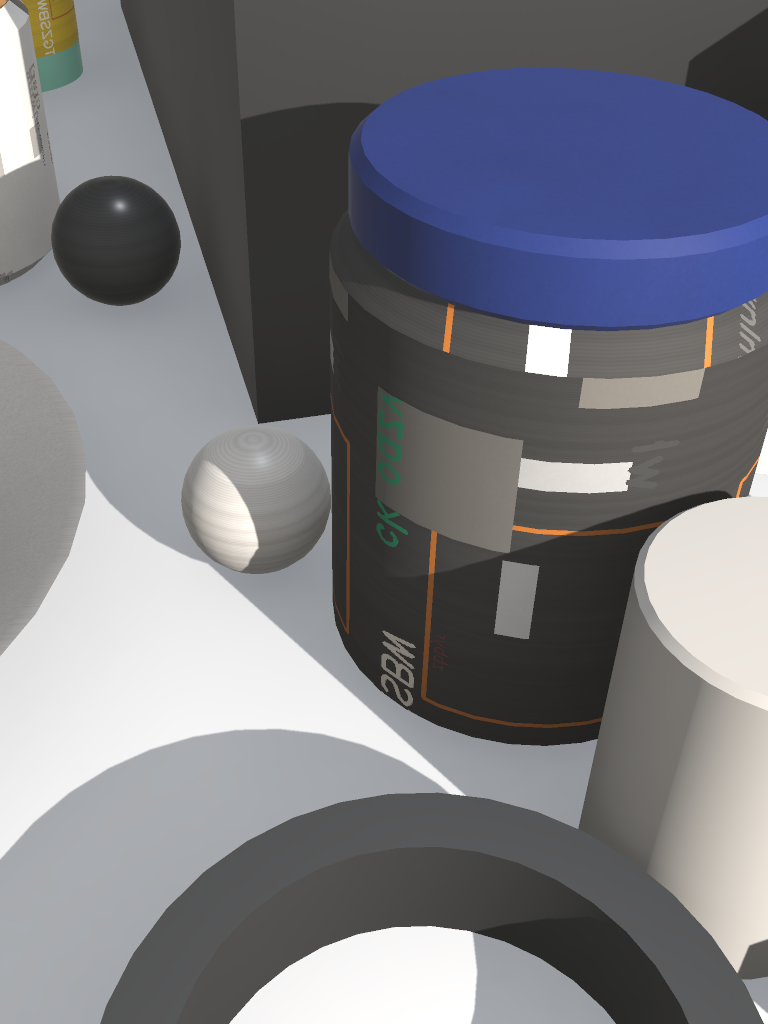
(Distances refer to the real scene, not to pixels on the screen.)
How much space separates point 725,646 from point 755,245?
0.196 feet

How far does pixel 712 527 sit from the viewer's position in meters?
0.18

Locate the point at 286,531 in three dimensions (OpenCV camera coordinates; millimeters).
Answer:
(-22, 4, 254)

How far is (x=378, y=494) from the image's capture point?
0.21 meters

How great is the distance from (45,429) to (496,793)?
0.14 meters

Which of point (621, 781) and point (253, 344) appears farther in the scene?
point (253, 344)

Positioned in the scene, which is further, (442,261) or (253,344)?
(253,344)

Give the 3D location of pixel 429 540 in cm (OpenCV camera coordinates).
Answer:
(0.8, 0.5, 20.3)

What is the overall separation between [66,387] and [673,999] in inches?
9.37

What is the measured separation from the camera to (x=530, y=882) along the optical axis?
7.40 inches

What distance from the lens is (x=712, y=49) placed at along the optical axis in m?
0.29

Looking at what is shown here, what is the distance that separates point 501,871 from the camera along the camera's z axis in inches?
7.45

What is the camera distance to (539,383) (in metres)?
0.17

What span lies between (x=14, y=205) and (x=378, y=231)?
22.1 cm

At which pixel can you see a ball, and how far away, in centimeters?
(256, 499), 25.1 centimeters

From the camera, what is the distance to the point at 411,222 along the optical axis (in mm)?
174

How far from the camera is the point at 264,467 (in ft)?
0.83

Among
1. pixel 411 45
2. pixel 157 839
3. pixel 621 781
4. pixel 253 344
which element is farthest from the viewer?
pixel 253 344
